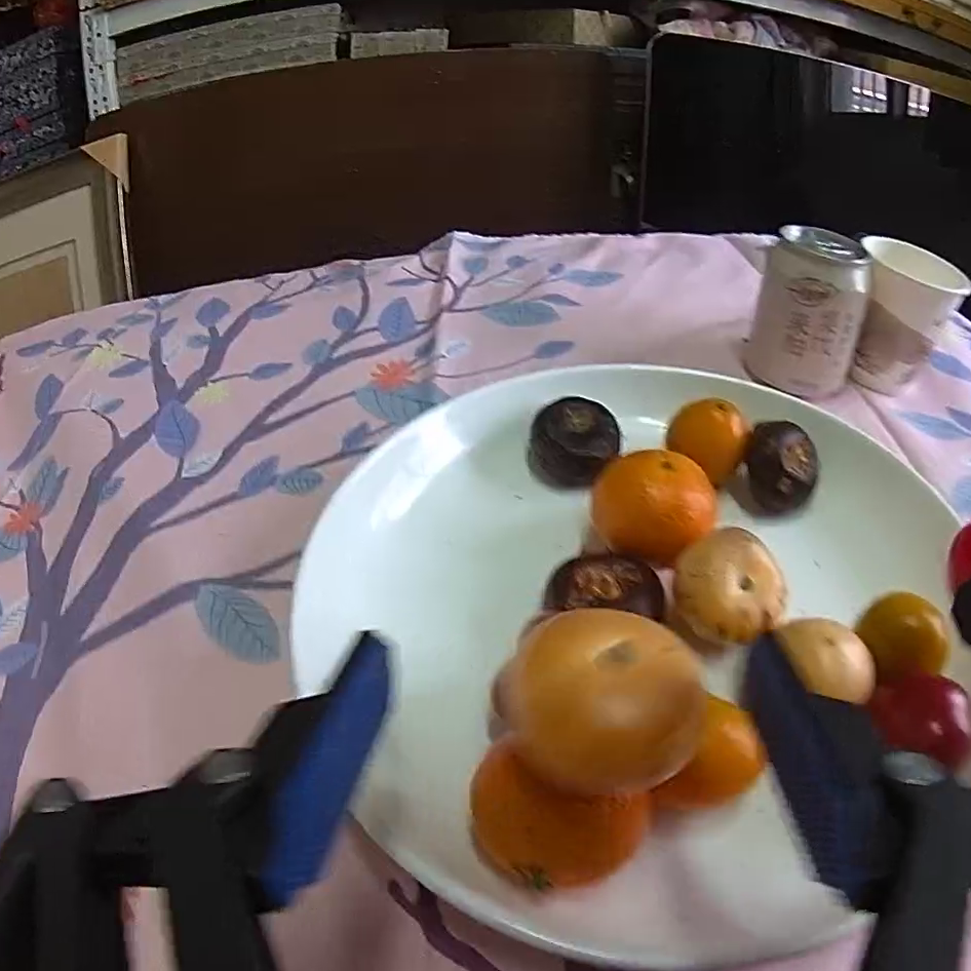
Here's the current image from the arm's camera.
Which of the tan round fruit at (x=601, y=690) or the dark fruit at (x=573, y=431) could the wrist camera touch with a shorter straight move? -> The tan round fruit.
If a ripple spread out evenly in all directions from the camera, which object would it pass first, the dark fruit at (x=573, y=431) or the tan round fruit at (x=601, y=690)? -> The tan round fruit.
Sliding a ruler held flat across the picture from its bottom edge upward, which of the tan round fruit at (x=601, y=690) or the dark fruit at (x=573, y=431) does the ruler reach first? -> The tan round fruit.
